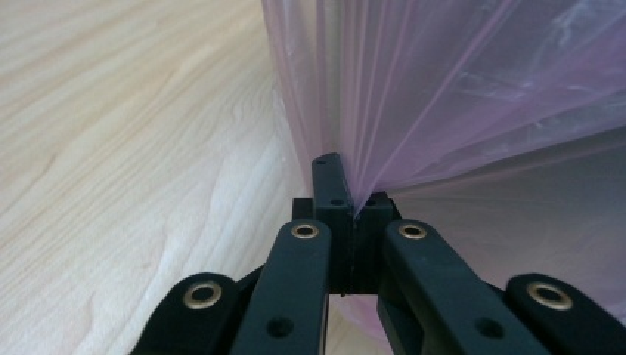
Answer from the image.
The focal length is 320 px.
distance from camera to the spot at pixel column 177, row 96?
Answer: Roughly 25.3 centimeters
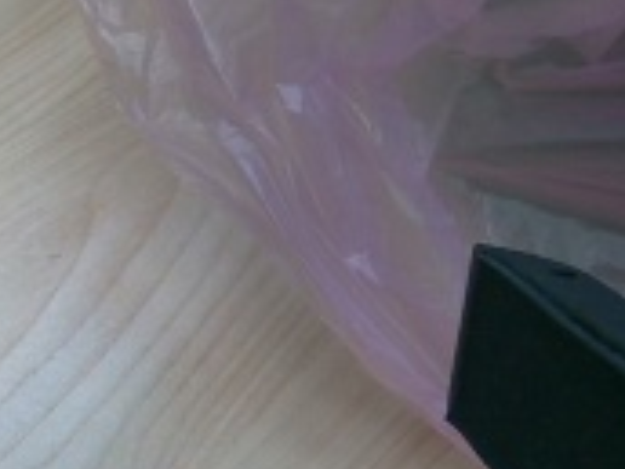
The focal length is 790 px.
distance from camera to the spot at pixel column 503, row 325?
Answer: Roughly 10.2 centimeters
